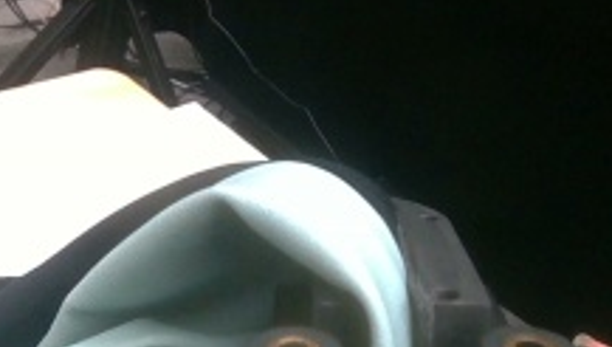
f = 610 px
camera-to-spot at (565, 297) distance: 83 cm.
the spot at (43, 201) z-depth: 40 cm.
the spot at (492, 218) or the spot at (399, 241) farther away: The spot at (492, 218).
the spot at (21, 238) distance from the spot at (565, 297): 71 cm.
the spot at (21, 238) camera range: 37 cm.
